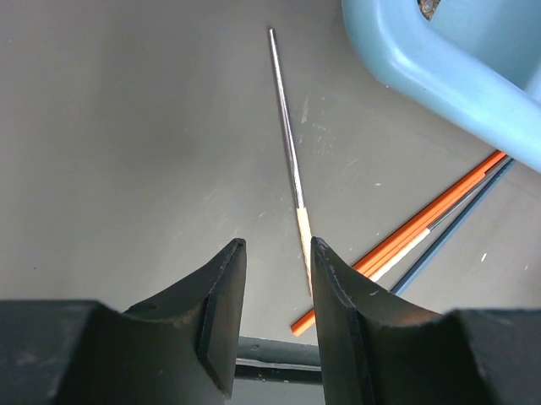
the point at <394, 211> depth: 23.9 cm.
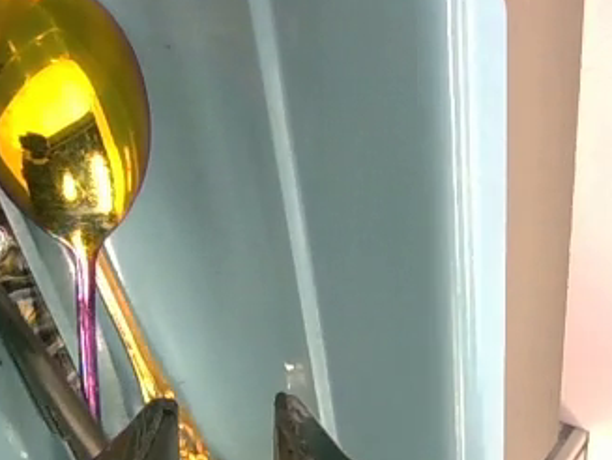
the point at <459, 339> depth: 17.3 cm.
